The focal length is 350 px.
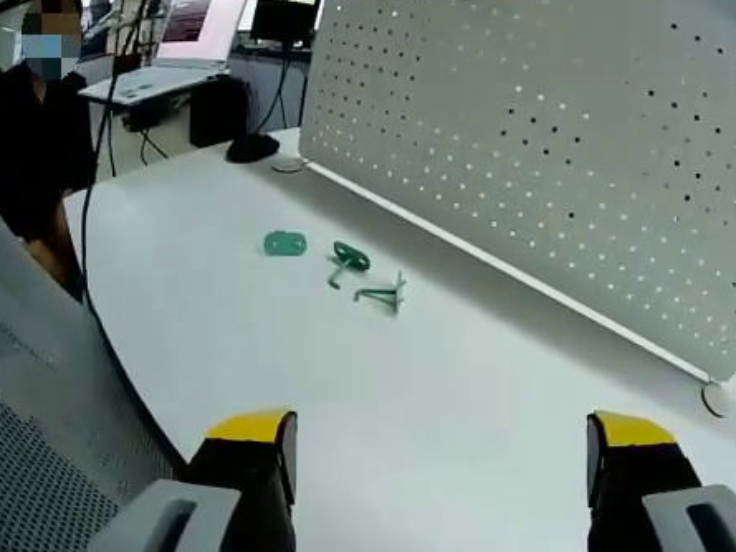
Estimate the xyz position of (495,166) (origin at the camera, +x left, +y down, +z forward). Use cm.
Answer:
(-13.7, -12.1, 35.0)

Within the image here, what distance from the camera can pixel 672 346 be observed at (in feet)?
0.932

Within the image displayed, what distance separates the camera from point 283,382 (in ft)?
0.805

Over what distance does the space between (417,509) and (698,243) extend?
349 millimetres

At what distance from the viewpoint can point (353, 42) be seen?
0.396 meters

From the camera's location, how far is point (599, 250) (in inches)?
12.14

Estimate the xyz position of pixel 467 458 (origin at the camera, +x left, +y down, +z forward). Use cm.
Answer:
(-6.2, 12.8, 21.1)

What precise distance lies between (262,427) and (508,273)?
1.179ft

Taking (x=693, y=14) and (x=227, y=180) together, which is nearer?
(x=693, y=14)

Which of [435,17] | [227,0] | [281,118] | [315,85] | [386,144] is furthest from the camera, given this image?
[281,118]

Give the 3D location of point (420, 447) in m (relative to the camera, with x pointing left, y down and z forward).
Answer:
(-0.031, 0.118, 0.217)

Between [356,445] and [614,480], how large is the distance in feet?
0.581

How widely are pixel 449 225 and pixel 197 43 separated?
2.329 feet

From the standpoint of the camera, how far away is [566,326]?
32.9 cm

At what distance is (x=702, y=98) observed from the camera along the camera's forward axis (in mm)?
173

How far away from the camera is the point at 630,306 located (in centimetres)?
30.6

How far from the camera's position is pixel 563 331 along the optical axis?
323mm

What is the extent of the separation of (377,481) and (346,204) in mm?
357

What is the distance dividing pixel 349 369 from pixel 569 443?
0.184m

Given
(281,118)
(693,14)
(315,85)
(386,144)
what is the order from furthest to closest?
(281,118) → (315,85) → (386,144) → (693,14)

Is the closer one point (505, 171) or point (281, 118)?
point (505, 171)

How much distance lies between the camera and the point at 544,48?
257mm
